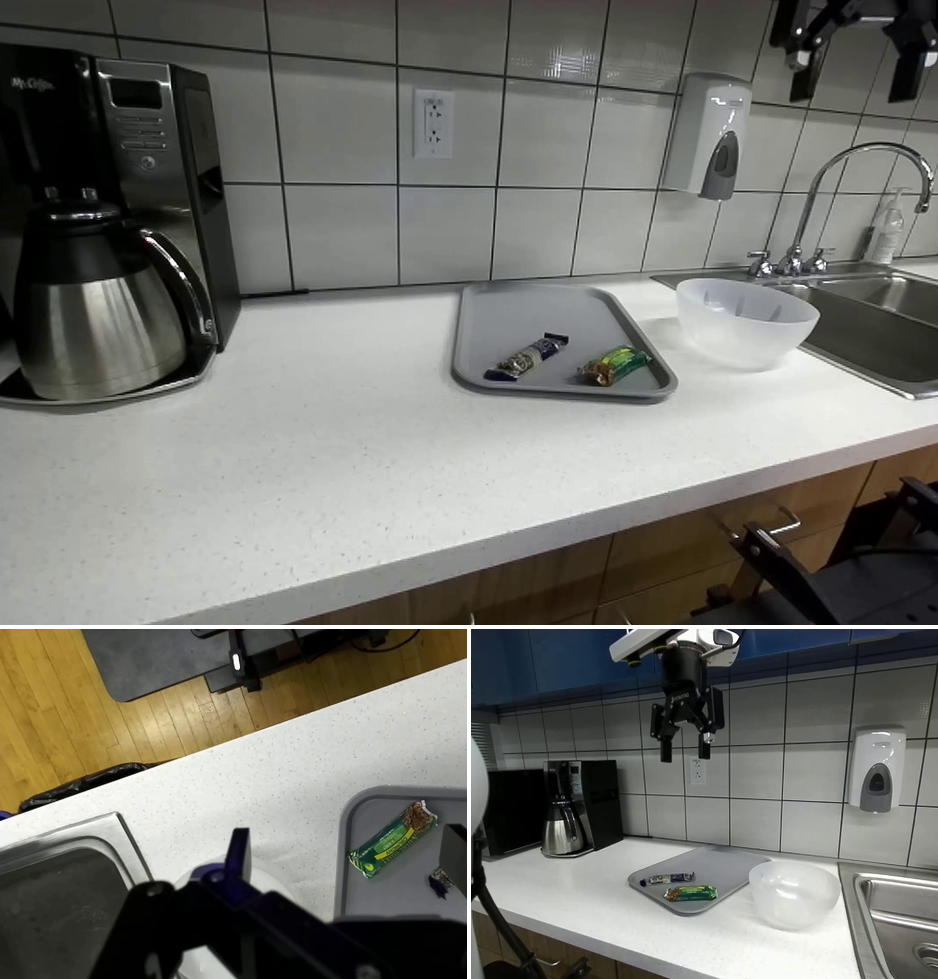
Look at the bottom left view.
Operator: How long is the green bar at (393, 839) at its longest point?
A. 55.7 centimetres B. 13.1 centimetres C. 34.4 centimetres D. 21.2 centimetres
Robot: B.
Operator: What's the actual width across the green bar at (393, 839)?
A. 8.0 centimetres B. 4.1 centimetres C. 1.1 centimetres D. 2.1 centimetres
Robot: B.
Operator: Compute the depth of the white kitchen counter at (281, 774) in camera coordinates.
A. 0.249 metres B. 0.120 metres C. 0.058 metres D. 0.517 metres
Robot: D.
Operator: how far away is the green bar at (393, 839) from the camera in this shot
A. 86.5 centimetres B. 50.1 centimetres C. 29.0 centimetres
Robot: B.
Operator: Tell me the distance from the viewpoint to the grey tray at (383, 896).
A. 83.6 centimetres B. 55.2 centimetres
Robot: B.
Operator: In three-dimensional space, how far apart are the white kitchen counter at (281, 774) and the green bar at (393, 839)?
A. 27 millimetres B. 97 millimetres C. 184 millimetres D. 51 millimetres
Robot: C.
